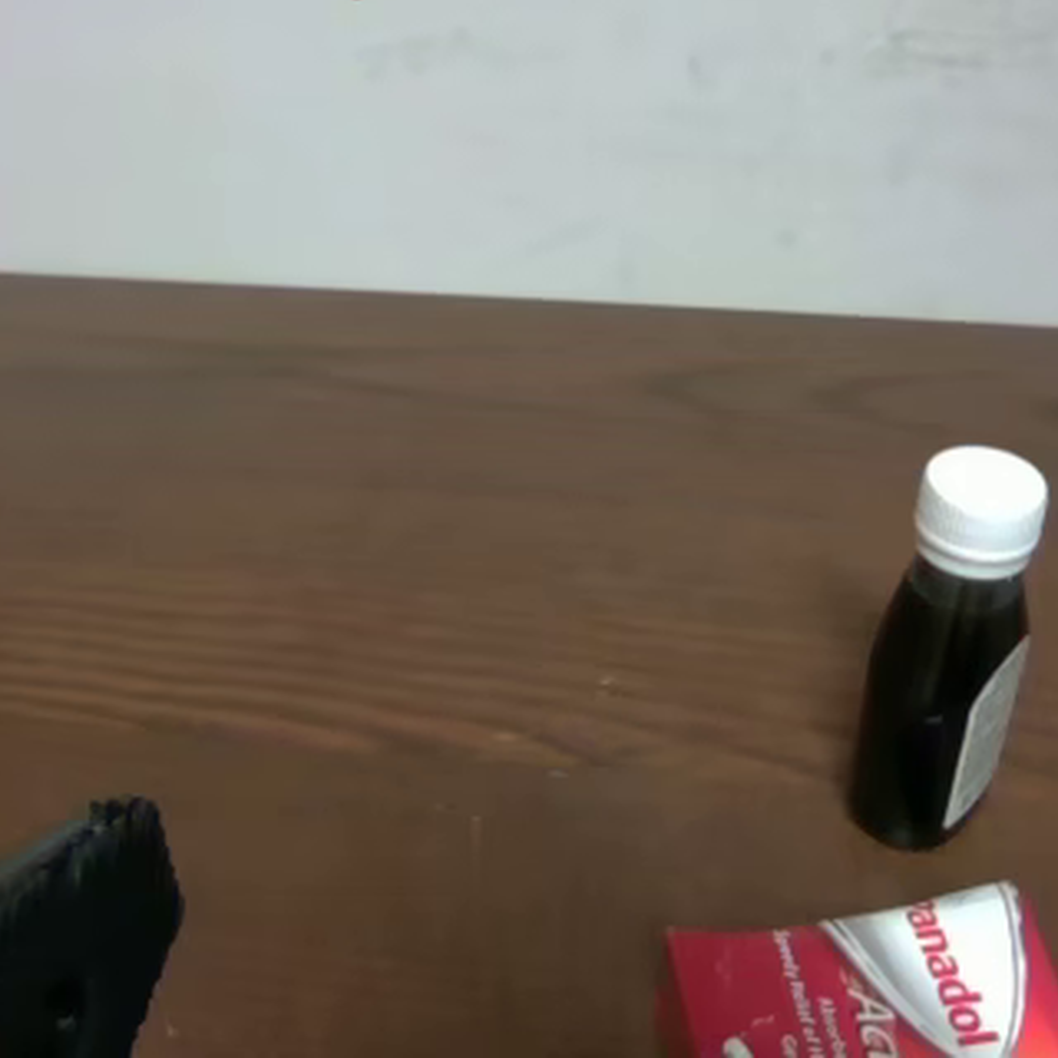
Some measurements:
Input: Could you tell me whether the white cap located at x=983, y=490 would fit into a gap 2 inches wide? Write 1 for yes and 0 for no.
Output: 1
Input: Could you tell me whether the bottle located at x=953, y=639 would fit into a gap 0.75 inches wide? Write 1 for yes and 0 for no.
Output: 0
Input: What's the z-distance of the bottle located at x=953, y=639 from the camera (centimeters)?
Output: 27 centimeters
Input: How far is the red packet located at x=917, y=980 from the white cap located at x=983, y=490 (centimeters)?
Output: 11 centimeters
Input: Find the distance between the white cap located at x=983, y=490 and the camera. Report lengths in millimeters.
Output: 256 millimeters
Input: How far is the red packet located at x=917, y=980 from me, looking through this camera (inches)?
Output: 9 inches
